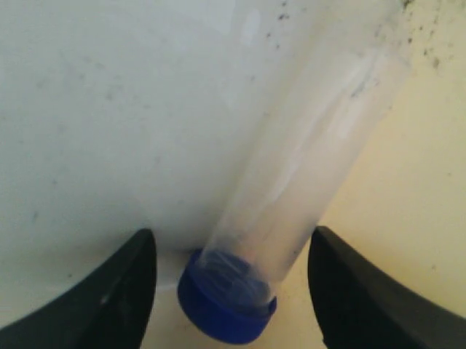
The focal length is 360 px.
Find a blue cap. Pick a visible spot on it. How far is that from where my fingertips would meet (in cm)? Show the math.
Where the fingertips would meet: pixel (230, 254), depth ≈ 12.0 cm
Blue cap: pixel (222, 309), depth ≈ 10.7 cm
Forward = object depth - fingertip depth = 10.7 - 12.0 = -1.3 cm
Right of the fingertips ≈ -0.2 cm
Down from the fingertips ≈ 1.3 cm
Straight-line distance = √(forward² + right² + down²) = √((-1.3)² + (-0.2)² + 1.3²) = 1.8 cm
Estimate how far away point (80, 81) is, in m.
0.087
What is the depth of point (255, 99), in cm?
10.8
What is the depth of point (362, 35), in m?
0.110
